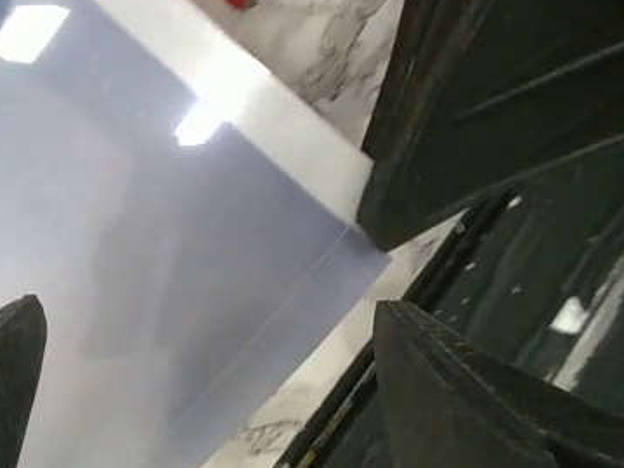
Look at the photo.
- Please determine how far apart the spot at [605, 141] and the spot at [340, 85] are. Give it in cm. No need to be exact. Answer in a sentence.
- A straight line from the spot at [605, 141] to the spot at [340, 85] would be 12 centimeters long.
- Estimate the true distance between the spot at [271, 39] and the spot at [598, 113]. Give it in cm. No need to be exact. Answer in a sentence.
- As the crow flies, the spot at [271, 39] to the spot at [598, 113] is 13 centimeters.
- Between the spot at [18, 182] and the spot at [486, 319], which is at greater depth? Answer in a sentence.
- Looking at the spot at [18, 182] and the spot at [486, 319], the one further back is the spot at [486, 319].
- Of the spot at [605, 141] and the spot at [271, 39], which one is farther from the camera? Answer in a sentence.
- Of the spot at [271, 39] and the spot at [605, 141], the one farther from the camera is the spot at [271, 39].
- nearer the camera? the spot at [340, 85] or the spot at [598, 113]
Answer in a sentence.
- Between the spot at [340, 85] and the spot at [598, 113], the one that comes first in depth is the spot at [598, 113].
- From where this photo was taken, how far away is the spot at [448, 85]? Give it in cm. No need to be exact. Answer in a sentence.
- From the lens, the spot at [448, 85] is about 16 centimeters away.
